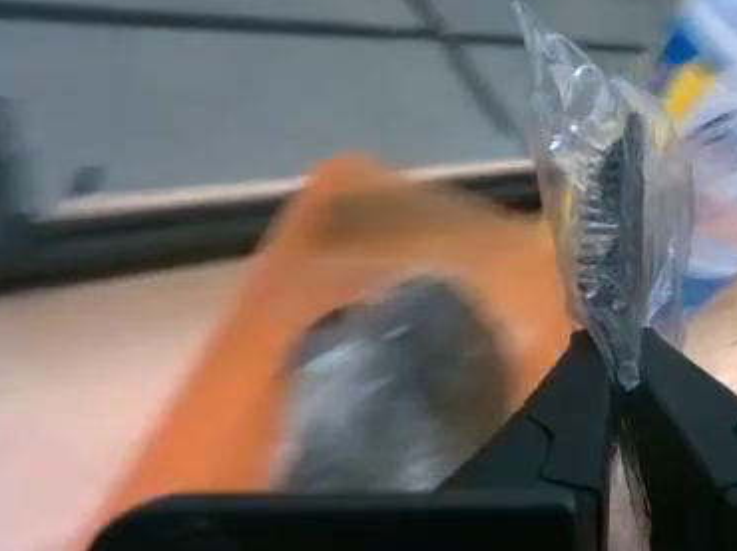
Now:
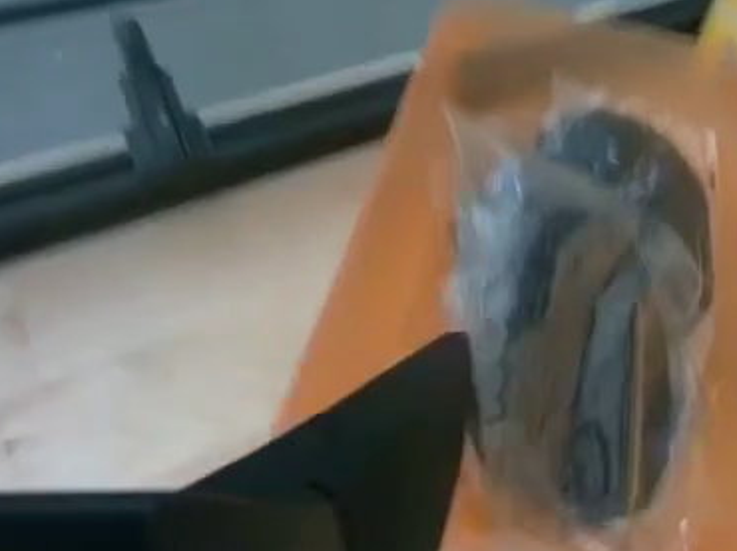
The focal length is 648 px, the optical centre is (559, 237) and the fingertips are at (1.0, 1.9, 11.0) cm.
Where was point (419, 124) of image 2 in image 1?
[273, 268]
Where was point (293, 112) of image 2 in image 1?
[147, 220]
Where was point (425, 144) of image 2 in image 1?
[280, 286]
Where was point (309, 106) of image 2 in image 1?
[164, 217]
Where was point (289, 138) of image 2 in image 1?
[137, 247]
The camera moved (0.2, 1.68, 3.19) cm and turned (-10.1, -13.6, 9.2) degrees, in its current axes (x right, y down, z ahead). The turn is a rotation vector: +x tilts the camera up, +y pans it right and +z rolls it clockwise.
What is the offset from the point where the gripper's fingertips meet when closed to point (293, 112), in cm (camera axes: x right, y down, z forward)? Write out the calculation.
Same point in image 1: (147, 220)
Lens distortion: small
Without the rotation = (147, 220) rotated by (10.1, 13.6, -9.2) degrees = (328, 161)
Disparity in y = 161 - 112 = 49 px
Pixels from centre = 161 - 237 = -76 px
Depth = (focal length * move down - pixels from centre * move ahead) / disparity = (648 * 1.68 - (-76) * 3.19) / 49 = (1088.64 - (-242.44)) / 49 = 1331.08 / 49 = 27.2 cm
Right of the camera = (x - centre x) * depth / focal length = (293 - 559) * 27.2 / 648 = -11.2 cm
Down from the camera = (y - centre y) * depth / focal length = (112 - 237) * 27.2 / 648 = -5.2 cm
Offset = (right, down, depth) - fingertips = (-11.2, -5.2, 27.2) - (1.0, 1.9, 11.0) = (-12.2, -7.1, 16.2) cm
If I closed now, would that point be between the fingertips? no
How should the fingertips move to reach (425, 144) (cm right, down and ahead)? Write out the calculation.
Same point in image 1: (280, 286)
Lens distortion: small
Without the rotation = (280, 286) rotated by (10.1, 13.6, -9.2) degrees = (450, 201)
Disparity in y = 201 - 144 = 57 px
Pixels from centre = 201 - 237 = -36 px
Depth = (focal length * move down - pixels from centre * move ahead) / disparity = (648 * 1.68 - (-36) * 3.19) / 57 = (1088.64 - (-114.84)) / 57 = 1203.48 / 57 = 21.1 cm
Right of the camera = (x - centre x) * depth / focal length = (425 - 559) * 21.1 / 648 = -4.4 cm
Down from the camera = (y - centre y) * depth / focal length = (144 - 237) * 21.1 / 648 = -3.0 cm
Offset = (right, down, depth) - fingertips = (-4.4, -3.0, 21.1) - (1.0, 1.9, 11.0) = (-5.4, -4.9, 10.1) cm
If I closed now, would that point be between the fingertips? no
